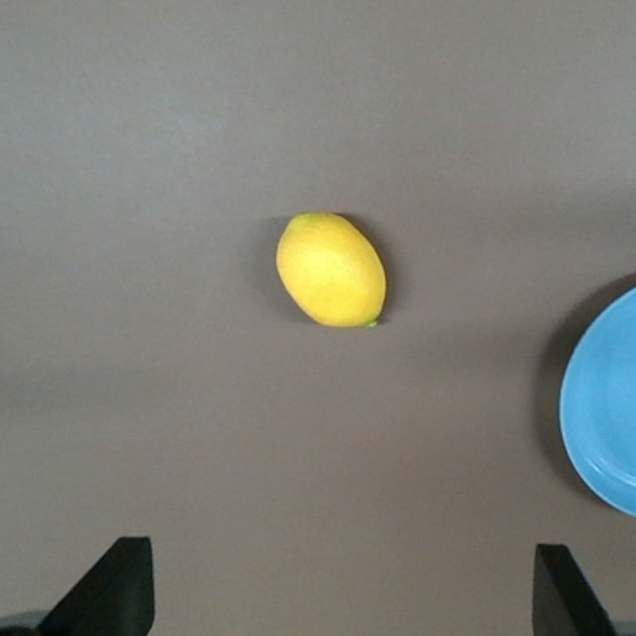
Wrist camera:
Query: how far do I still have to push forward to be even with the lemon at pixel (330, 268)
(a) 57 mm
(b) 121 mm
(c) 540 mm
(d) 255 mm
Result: (d)
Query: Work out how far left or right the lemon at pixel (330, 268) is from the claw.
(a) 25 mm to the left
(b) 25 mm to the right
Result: (a)
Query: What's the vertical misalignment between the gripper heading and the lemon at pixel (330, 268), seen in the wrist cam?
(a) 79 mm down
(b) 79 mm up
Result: (b)
